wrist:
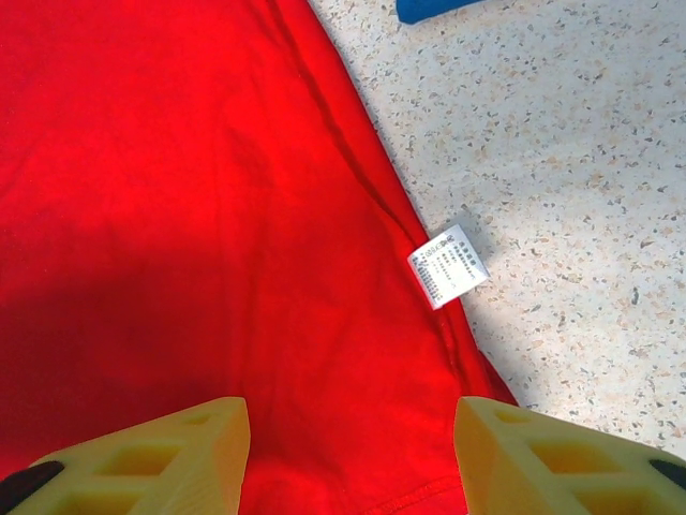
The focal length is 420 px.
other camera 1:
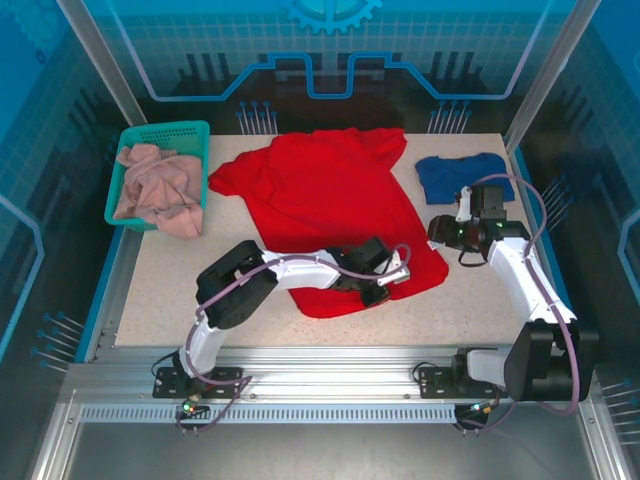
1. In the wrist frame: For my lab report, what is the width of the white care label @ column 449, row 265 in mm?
31 millimetres
